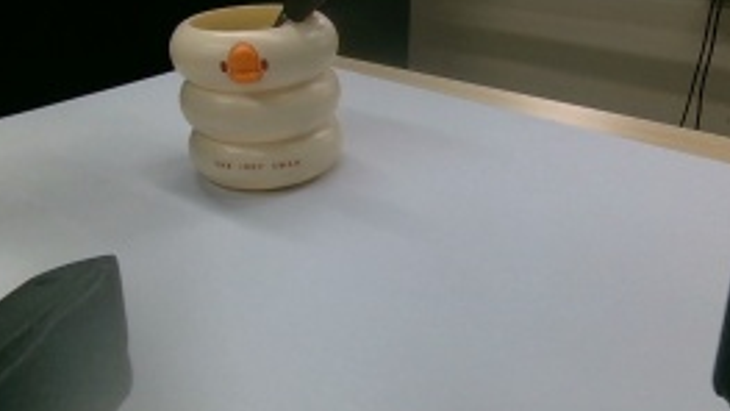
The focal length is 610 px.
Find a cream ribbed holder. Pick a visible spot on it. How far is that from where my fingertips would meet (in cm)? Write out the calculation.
Where the fingertips would meet: at (413, 270), depth ≈ 11.2 cm
Cream ribbed holder: at (256, 95), depth ≈ 34.6 cm
Forward = object depth - fingertip depth = 34.6 - 11.2 = 23.4 cm
Right of the fingertips ≈ -7.1 cm
Down from the fingertips ≈ -8.7 cm
Straight-line distance = √(forward² + right² + down²) = √(23.4² + (-7.1)² + (-8.7)²) = 26.0 cm
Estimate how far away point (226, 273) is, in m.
0.30
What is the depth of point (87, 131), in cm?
49.6
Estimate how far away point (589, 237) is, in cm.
31.8
